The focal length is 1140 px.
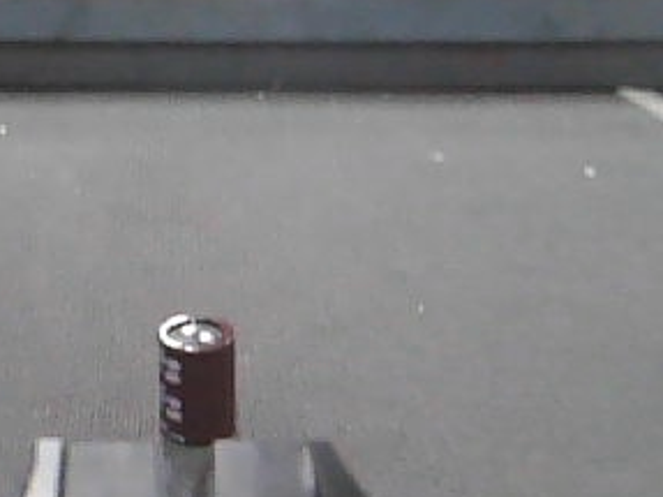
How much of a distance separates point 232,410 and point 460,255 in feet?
0.730

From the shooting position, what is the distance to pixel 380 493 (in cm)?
40.3

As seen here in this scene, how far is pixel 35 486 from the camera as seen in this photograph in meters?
0.100

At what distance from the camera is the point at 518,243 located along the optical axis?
63.5 centimetres

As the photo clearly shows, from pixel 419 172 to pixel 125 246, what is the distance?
0.718 ft

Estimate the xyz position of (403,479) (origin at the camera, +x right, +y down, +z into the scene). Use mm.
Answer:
(24, 81, 414)

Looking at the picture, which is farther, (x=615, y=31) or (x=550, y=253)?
(x=615, y=31)

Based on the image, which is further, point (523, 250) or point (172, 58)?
point (172, 58)

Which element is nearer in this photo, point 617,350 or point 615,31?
point 617,350

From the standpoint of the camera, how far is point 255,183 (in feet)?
2.318

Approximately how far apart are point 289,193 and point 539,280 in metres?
0.175

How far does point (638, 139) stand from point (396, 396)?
0.418 metres

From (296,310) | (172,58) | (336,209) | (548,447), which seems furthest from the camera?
(172,58)

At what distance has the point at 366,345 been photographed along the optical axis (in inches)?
20.09

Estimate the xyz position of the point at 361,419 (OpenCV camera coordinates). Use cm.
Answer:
(1.1, 6.6, 44.8)

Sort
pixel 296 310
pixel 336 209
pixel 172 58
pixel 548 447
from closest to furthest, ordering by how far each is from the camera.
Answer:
1. pixel 548 447
2. pixel 296 310
3. pixel 336 209
4. pixel 172 58

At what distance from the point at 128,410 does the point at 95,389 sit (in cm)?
2.1

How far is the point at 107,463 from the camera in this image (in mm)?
104

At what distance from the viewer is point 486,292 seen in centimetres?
57.1

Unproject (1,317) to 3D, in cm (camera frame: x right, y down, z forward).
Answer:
(-15.2, 3.2, 51.6)

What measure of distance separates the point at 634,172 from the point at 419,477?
0.397m

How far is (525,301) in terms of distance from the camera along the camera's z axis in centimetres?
56.1

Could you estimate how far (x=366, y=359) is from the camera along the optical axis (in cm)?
49.6
